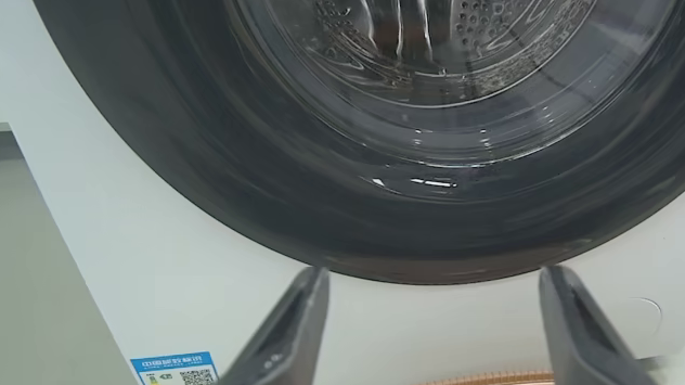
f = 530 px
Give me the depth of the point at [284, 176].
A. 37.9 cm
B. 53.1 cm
A. 37.9 cm
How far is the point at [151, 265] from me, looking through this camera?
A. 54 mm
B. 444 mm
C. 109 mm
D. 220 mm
B. 444 mm
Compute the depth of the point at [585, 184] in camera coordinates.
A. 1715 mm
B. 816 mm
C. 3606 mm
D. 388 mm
D. 388 mm
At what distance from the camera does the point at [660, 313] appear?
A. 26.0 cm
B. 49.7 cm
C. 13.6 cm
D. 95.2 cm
B. 49.7 cm
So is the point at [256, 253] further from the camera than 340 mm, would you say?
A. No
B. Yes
B. Yes
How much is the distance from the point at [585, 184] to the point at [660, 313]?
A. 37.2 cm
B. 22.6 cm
B. 22.6 cm
